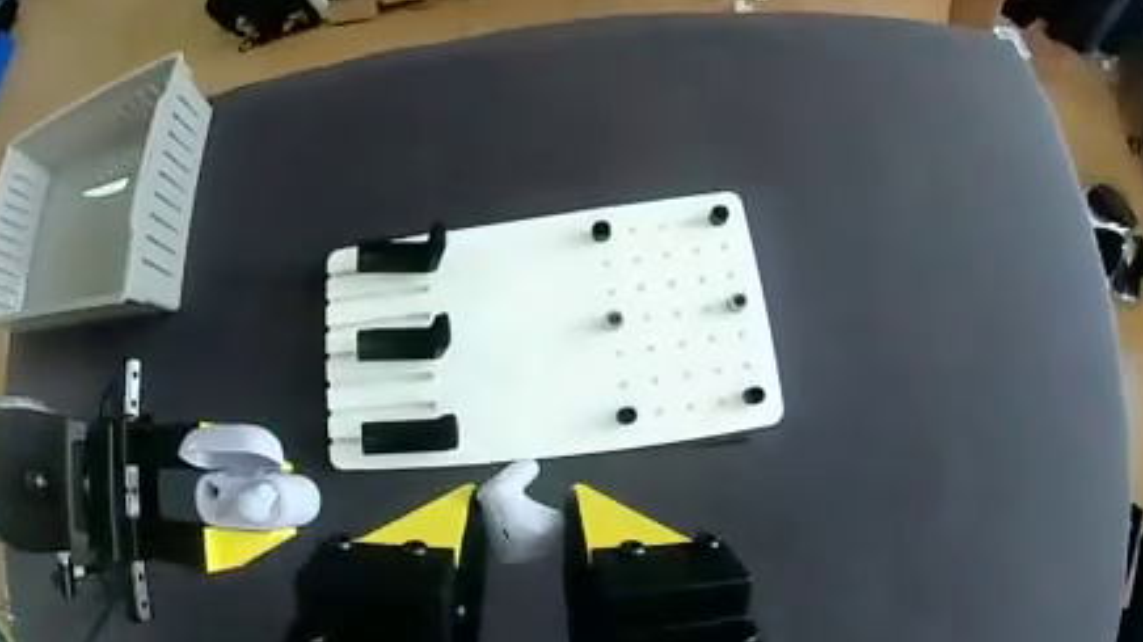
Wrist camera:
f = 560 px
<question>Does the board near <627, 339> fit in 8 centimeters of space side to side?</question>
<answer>no</answer>
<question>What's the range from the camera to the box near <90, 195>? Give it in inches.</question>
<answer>18.5</answer>
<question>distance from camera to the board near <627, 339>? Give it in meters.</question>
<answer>0.346</answer>
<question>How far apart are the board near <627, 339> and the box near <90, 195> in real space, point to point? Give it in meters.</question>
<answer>0.598</answer>
